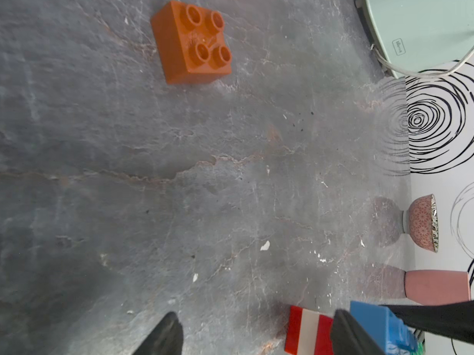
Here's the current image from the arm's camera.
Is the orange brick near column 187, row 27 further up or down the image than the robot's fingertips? up
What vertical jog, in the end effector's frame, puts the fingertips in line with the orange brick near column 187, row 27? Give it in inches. up by 3.6
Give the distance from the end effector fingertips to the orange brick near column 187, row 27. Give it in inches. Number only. 4.9
